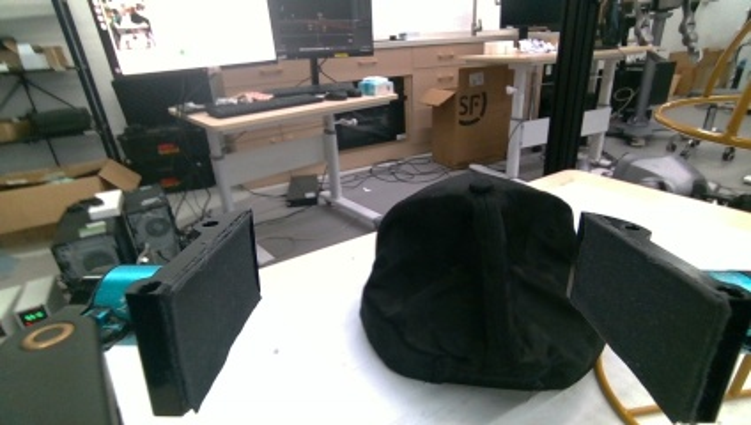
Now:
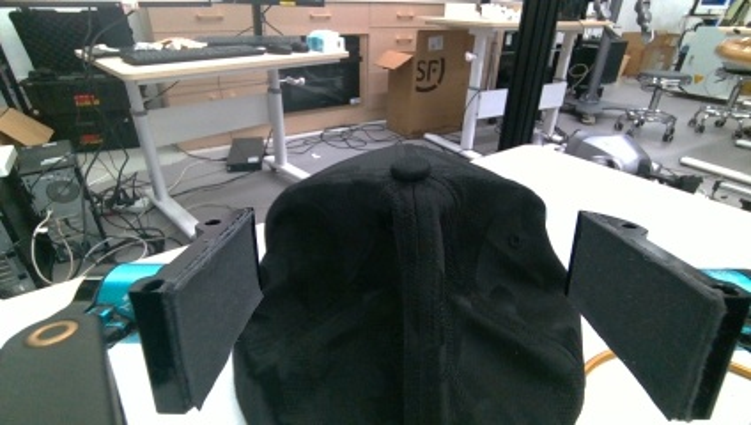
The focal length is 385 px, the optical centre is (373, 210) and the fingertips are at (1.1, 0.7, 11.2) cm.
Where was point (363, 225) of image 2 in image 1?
[450, 223]
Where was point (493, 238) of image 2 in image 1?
[535, 230]
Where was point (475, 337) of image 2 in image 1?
[528, 290]
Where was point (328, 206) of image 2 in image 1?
[428, 212]
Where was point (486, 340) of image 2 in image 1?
[534, 292]
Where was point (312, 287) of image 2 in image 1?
[416, 266]
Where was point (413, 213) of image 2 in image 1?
[485, 211]
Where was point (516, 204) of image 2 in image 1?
[550, 207]
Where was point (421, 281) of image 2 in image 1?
[493, 252]
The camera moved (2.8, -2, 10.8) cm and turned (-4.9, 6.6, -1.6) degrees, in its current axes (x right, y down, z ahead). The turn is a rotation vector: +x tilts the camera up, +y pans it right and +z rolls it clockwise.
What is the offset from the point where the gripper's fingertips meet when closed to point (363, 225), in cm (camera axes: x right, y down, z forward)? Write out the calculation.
Match in image 1: (450, 223)
Lens distortion: small
Corrected for the turn = (450, 223) rotated by (4.9, -6.6, 1.6) degrees = (405, 192)
Disparity in x = 405 - 363 = 42 px
Pixels from centre = 405 - 373 = 32 px
Depth = (focal length · move right - pixels from centre · move ahead) / disparity = (385 · 2.8 - 32 · 10.8) / 42 = (1078 - 345.6) / 42 = 732.4 / 42 = 17.4 cm
Right of the camera = (x - centre x) · depth / focal length = (363 - 373) · 17.4 / 385 = -0.5 cm
Down from the camera = (y - centre y) · depth / focal length = (225 - 210) · 17.4 / 385 = 0.7 cm
Offset = (right, down, depth) - fingertips = (-0.5, 0.7, 17.4) - (1.1, 0.7, 11.2) = (-1.6, 0.0, 6.2) cm
Would the fingertips close on that exact spot? no
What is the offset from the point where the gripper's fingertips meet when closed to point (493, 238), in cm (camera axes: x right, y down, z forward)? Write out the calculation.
Match in image 1: (535, 230)
Lens distortion: small
Corrected for the turn = (535, 230) rotated by (4.9, -6.6, 1.6) degrees = (485, 201)
Disparity in y = 201 - 238 = -37 px
Pixels from centre = 201 - 210 = -9 px
Depth = (focal length · move down - pixels from centre · move ahead) / disparity = (385 · (-2) - (-9) · 10.8) / (-37) = (-770 - (-97.2)) / (-37) = -672.8 / (-37) = 18.2 cm
Right of the camera = (x - centre x) · depth / focal length = (493 - 373) · 18.2 / 385 = 5.7 cm
Down from the camera = (y - centre y) · depth / focal length = (238 - 210) · 18.2 / 385 = 1.3 cm
Offset = (right, down, depth) - fingertips = (5.7, 1.3, 18.2) - (1.1, 0.7, 11.2) = (4.6, 0.6, 7.0) cm
Would the fingertips close on that exact spot? no
